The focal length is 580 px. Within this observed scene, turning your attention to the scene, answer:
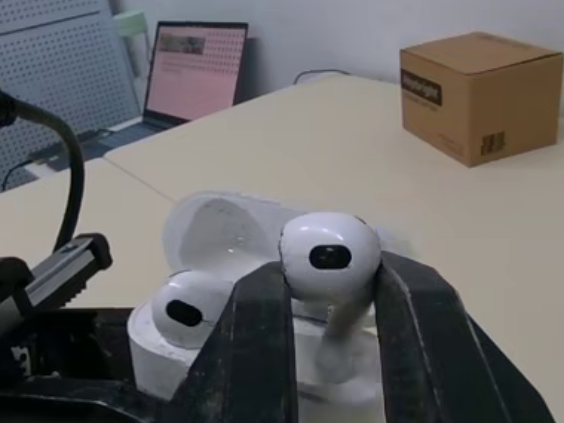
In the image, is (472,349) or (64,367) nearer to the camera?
(472,349)

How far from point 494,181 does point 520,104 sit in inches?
3.12

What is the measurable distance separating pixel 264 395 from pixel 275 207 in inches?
2.42

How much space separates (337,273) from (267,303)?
0.01 meters

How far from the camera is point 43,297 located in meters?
0.15

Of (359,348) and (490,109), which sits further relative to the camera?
(490,109)

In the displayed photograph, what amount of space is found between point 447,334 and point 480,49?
0.56 meters

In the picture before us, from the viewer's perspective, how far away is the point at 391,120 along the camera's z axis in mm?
686

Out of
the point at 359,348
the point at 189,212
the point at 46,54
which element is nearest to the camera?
the point at 359,348

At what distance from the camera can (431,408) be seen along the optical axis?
0.06 meters

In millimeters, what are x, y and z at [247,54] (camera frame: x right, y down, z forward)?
(-60, -269, 990)

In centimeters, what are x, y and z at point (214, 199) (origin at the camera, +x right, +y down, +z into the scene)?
(-1.5, -0.3, 12.9)

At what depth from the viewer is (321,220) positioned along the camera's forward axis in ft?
0.33

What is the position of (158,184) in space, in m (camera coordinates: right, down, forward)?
(-0.137, -0.029, 0.639)

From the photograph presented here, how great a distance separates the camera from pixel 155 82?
112.1 centimetres

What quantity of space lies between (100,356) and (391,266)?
82mm

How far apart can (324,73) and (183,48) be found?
12.06 inches

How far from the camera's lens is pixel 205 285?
0.11 metres

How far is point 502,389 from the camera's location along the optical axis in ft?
0.22

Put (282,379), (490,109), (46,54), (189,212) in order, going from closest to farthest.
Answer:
(282,379) < (189,212) < (490,109) < (46,54)

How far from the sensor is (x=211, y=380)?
0.07 metres

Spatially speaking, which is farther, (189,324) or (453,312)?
(189,324)

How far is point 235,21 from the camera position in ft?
3.22
